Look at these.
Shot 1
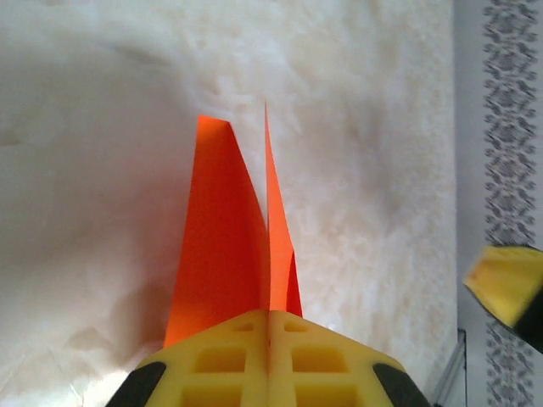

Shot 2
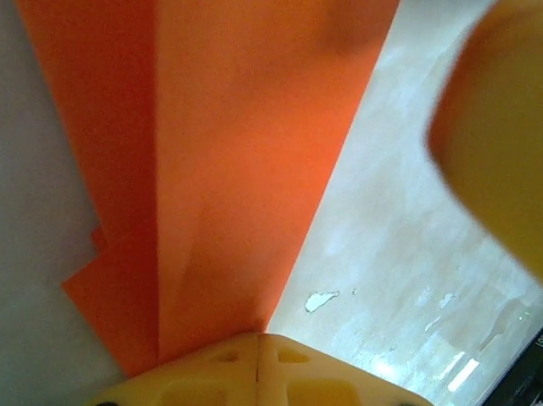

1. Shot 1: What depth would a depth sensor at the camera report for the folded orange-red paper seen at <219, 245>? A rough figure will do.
6 in
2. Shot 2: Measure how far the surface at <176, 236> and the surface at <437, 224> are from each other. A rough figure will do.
4 in
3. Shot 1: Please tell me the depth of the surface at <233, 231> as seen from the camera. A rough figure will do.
6 in
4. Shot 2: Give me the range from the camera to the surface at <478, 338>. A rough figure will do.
9 in
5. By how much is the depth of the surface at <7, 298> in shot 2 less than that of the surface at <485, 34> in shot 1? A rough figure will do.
20 in
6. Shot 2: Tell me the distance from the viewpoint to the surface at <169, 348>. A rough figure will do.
3 in
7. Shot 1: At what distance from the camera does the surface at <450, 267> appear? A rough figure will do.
21 in
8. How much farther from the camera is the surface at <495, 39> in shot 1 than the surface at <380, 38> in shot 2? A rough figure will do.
19 in
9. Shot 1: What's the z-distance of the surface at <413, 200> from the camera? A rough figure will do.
15 in
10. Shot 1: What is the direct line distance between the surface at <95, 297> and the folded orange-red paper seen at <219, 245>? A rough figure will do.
2 in
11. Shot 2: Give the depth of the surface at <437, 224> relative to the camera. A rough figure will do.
5 in
